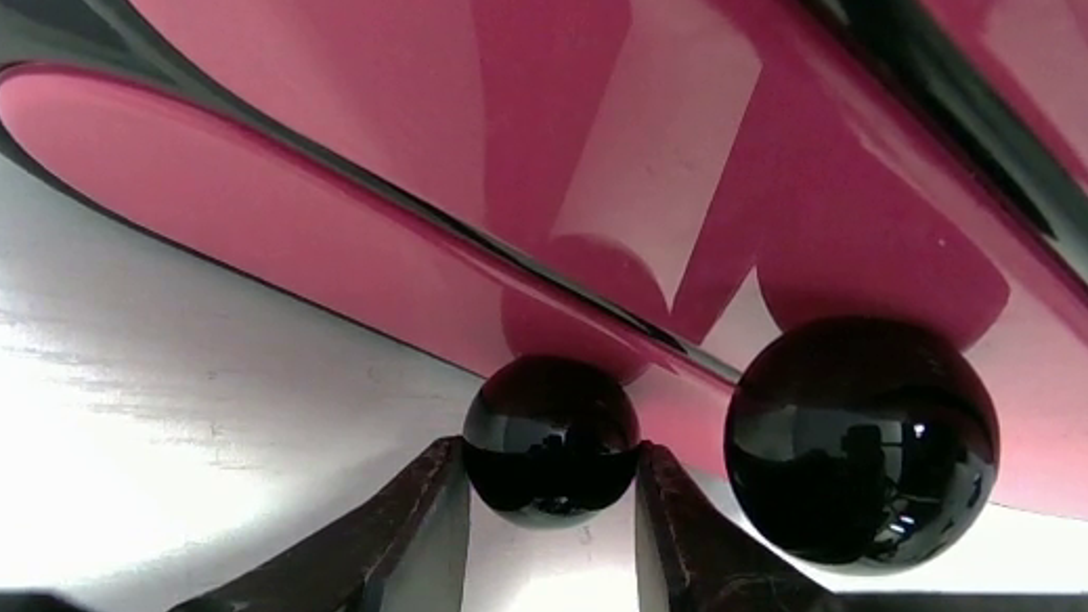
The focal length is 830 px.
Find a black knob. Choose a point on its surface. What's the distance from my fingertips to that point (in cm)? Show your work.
Where the fingertips would meet: at (552, 461), depth ≈ 14.9 cm
Black knob: at (860, 443), depth ≈ 8.1 cm
Forward = object depth - fingertip depth = 8.1 - 14.9 = -6.8 cm
Right of the fingertips ≈ 3.3 cm
Down from the fingertips ≈ -0.9 cm
Total distance = √(forward² + right² + down²) = √((-6.8)² + 3.3² + (-0.9)²) = 7.6 cm
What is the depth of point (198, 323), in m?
0.140
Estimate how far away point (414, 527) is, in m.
0.103
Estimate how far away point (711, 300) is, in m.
0.097
